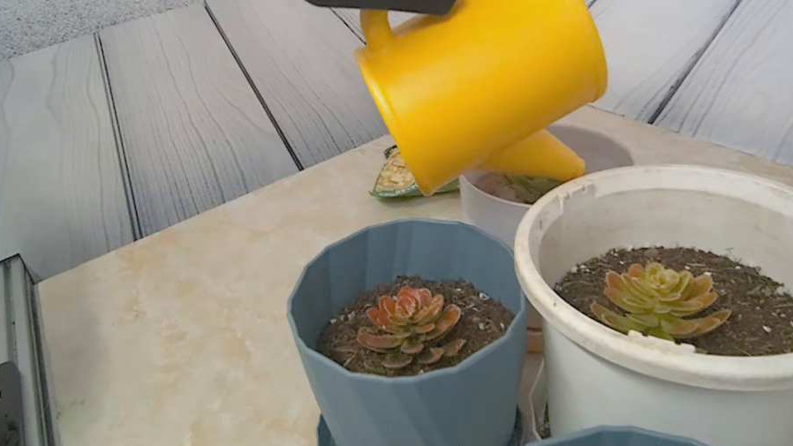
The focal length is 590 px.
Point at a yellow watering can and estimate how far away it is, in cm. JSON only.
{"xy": [489, 73], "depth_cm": 31.5}
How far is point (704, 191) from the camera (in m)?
0.346
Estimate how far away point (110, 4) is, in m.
0.832
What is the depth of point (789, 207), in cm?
31.9
